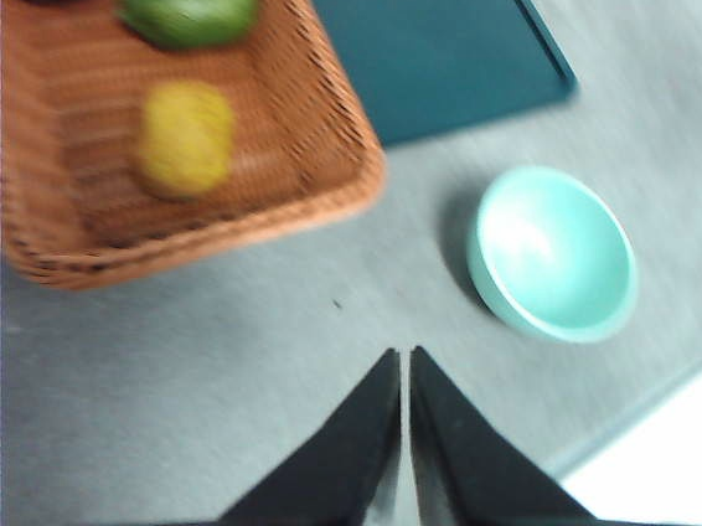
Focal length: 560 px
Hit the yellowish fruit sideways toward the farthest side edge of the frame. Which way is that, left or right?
right
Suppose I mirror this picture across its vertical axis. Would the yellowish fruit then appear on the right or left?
right
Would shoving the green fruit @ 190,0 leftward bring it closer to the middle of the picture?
no
